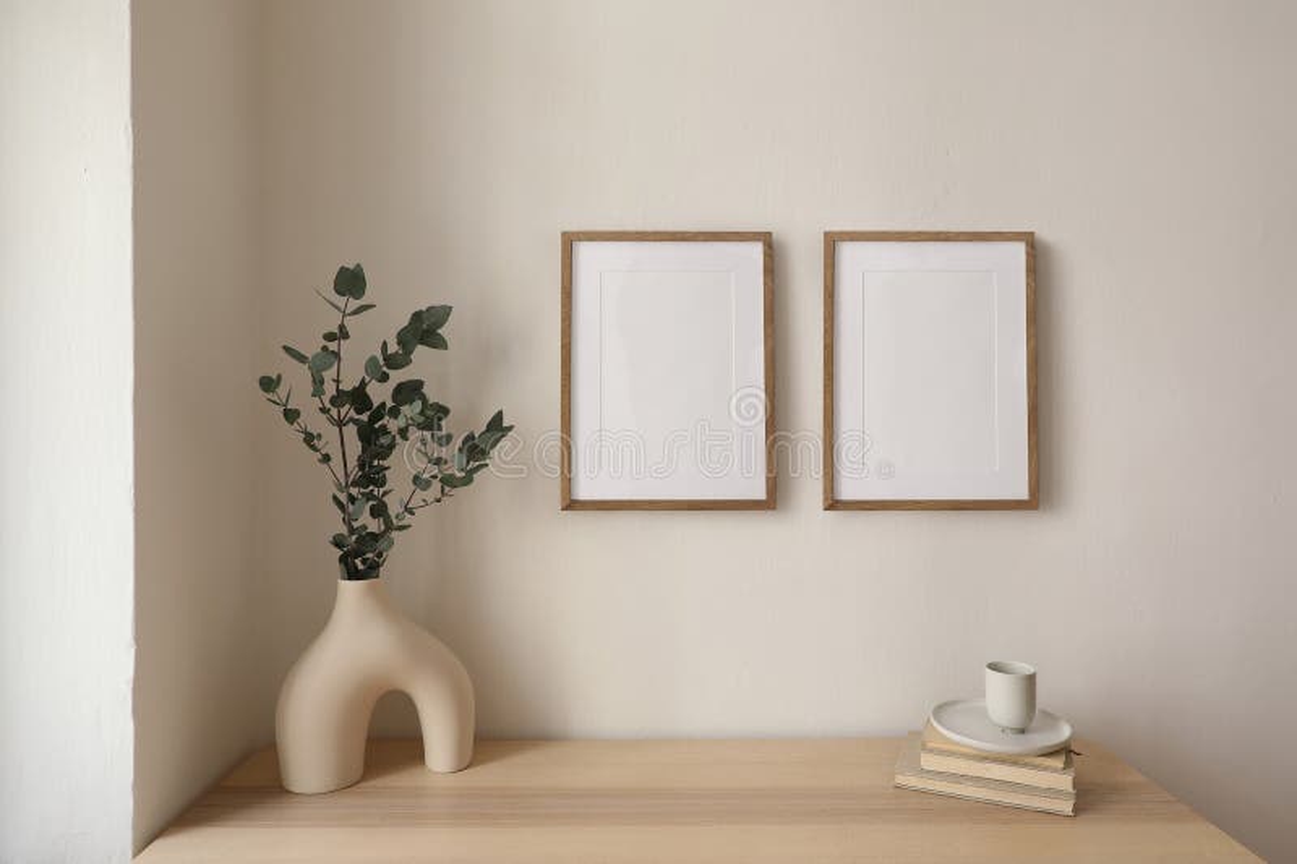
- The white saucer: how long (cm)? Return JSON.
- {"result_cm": 16}
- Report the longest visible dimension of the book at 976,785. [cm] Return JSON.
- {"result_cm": 20}
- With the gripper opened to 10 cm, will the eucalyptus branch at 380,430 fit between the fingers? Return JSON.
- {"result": false}
